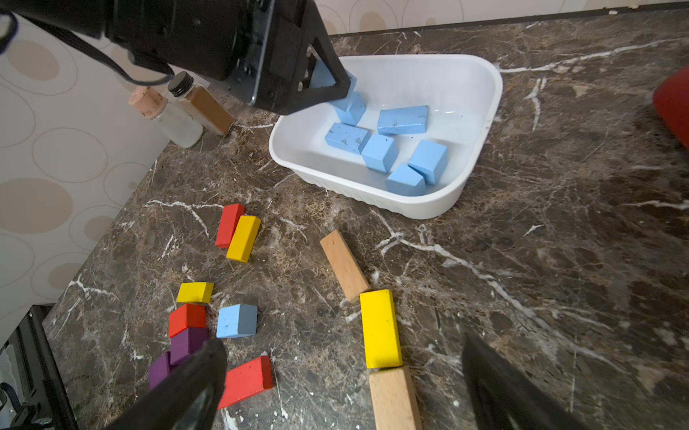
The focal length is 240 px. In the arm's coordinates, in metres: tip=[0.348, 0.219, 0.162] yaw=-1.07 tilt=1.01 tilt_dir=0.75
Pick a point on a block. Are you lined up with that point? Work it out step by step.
Block: pixel (381, 338)
Spot straight below the gripper: (406, 353)
Offset right in the picture ≈ -0.019 m
Offset up in the picture ≈ 0.011 m
Picture right, in the arm's axes = (cos(yaw), sin(yaw)) = (cos(-1.07), sin(-1.07)) = (0.480, -0.877)
Picture up, in the arm's axes = (-sin(yaw), cos(yaw)) = (0.877, 0.480)
Move = offset right * picture right + offset up * picture up = -0.019 * (0.480, -0.877) + 0.011 * (0.877, 0.480) = (0.001, 0.022) m
New position = tip + move = (0.348, 0.219) + (0.001, 0.022) = (0.349, 0.241) m
Length of the move = sqrt(0.001^2 + 0.022^2) = 0.022 m
Lined up (within 0.02 m)? 0.022 >= 0.02, so no
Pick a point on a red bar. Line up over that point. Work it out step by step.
Red bar: pixel (249, 378)
Spot straight below the gripper: (406, 353)
Offset right in the picture ≈ -0.159 m
Offset up in the picture ≈ -0.022 m
Picture right, in the arm's axes = (cos(yaw), sin(yaw)) = (cos(-1.07), sin(-1.07)) = (0.480, -0.877)
Picture up, in the arm's axes = (-sin(yaw), cos(yaw)) = (0.877, 0.480)
Move = offset right * picture right + offset up * picture up = -0.159 * (0.480, -0.877) + (-0.022) * (0.877, 0.480) = (-0.096, 0.129) m
New position = tip + move = (0.348, 0.219) + (-0.096, 0.129) = (0.252, 0.348) m
Length of the move = sqrt((-0.096)^2 + 0.129^2) = 0.161 m
Lined up before moving (within 0.02 m)? 0.161 >= 0.02, so no
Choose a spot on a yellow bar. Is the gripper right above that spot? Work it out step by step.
Yellow bar: pixel (240, 248)
Spot straight below the gripper: (406, 353)
Offset right in the picture ≈ -0.205 m
Offset up in the picture ≈ 0.115 m
Picture right, in the arm's axes = (cos(yaw), sin(yaw)) = (cos(-1.07), sin(-1.07)) = (0.480, -0.877)
Picture up, in the arm's axes = (-sin(yaw), cos(yaw)) = (0.877, 0.480)
Move = offset right * picture right + offset up * picture up = -0.205 * (0.480, -0.877) + 0.115 * (0.877, 0.480) = (0.002, 0.235) m
New position = tip + move = (0.348, 0.219) + (0.002, 0.235) = (0.350, 0.454) m
Length of the move = sqrt(0.002^2 + 0.235^2) = 0.235 m
Lined up (within 0.02 m)? 0.235 >= 0.02, so no
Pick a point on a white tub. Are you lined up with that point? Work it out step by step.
White tub: pixel (455, 84)
Spot straight below the gripper: (406, 353)
Offset right in the picture ≈ 0.090 m
Offset up in the picture ≈ 0.244 m
Picture right, in the arm's axes = (cos(yaw), sin(yaw)) = (cos(-1.07), sin(-1.07)) = (0.480, -0.877)
Picture up, in the arm's axes = (-sin(yaw), cos(yaw)) = (0.877, 0.480)
Move = offset right * picture right + offset up * picture up = 0.090 * (0.480, -0.877) + 0.244 * (0.877, 0.480) = (0.257, 0.038) m
New position = tip + move = (0.348, 0.219) + (0.257, 0.038) = (0.605, 0.257) m
Length of the move = sqrt(0.257^2 + 0.038^2) = 0.260 m
Lined up (within 0.02 m)? 0.260 >= 0.02, so no
